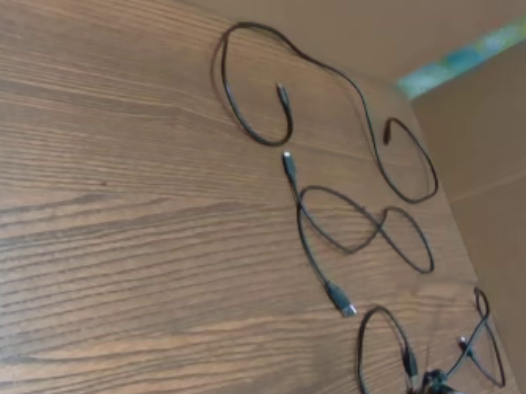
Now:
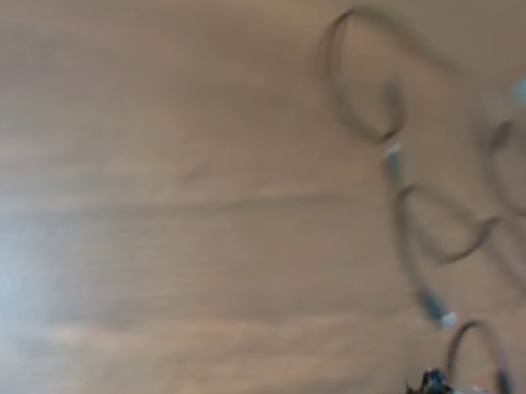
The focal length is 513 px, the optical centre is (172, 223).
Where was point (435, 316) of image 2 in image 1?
[340, 306]
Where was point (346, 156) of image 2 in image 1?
[242, 164]
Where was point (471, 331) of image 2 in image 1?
[375, 317]
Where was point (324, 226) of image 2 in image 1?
[226, 234]
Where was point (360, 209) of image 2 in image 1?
[260, 213]
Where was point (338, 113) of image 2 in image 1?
[231, 124]
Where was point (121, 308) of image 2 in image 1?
[25, 338]
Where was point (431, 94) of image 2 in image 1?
[318, 99]
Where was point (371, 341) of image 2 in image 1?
[281, 338]
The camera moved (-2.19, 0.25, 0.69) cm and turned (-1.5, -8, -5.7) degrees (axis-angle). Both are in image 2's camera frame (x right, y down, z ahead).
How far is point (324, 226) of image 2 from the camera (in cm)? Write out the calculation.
Same point in image 1: (226, 234)
Lens distortion: small
Without the rotation = (226, 234) rotated by (1.5, 8, 5.7) degrees = (299, 230)
Disparity in x = 299 - 324 = -25 px
Pixels from centre = 299 - 172 = 127 px
Depth = (focal length · move right - pixels from centre · move ahead) / disparity = (513 · (-2.19) - 127 · 0.69) / (-25) = (-1123.47 - 87.63) / (-25) = -1211.1 / (-25) = 48.4 cm
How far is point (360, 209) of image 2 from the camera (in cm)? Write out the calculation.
Same point in image 1: (260, 213)
Lens distortion: small
Without the rotation = (260, 213) rotated by (1.5, 8, 5.7) degrees = (337, 212)
Disparity in x = 337 - 360 = -23 px
Pixels from centre = 337 - 172 = 165 px
Depth = (focal length · move right - pixels from centre · move ahead) / disparity = (513 · (-2.19) - 165 · 0.69) / (-23) = (-1123.47 - 113.85) / (-23) = -1237.32 / (-23) = 53.8 cm
